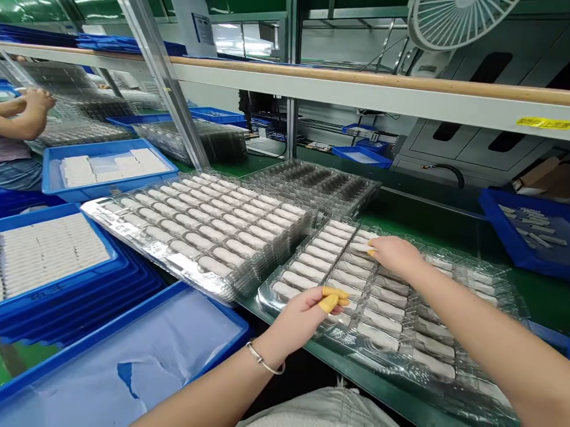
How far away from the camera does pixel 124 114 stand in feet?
5.498

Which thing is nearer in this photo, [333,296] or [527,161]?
[333,296]

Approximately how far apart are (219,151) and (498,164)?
5.616ft

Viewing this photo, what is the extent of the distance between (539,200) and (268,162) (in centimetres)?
156.0

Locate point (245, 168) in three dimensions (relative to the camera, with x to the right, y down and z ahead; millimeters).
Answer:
(-209, -344, 1110)

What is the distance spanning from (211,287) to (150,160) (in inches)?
39.62

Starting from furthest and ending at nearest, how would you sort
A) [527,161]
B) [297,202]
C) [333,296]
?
[527,161], [297,202], [333,296]

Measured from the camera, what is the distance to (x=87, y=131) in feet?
4.263

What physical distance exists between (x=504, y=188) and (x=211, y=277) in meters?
1.835

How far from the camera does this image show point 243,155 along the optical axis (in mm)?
1116

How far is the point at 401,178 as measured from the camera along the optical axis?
1.278 m

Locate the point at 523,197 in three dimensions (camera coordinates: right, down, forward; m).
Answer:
(1.351, -0.121, 0.832)

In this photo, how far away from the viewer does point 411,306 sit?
342mm

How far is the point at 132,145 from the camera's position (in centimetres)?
119.5

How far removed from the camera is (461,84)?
0.203 metres

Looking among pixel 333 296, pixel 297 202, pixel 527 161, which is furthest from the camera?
pixel 527 161

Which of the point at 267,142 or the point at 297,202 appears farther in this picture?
the point at 267,142

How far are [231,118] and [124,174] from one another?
1420 mm

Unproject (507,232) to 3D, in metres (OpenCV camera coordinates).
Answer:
(0.814, 0.090, 0.547)

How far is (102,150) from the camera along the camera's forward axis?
1.174m

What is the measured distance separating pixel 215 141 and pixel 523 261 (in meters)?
1.418

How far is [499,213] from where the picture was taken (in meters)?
0.612
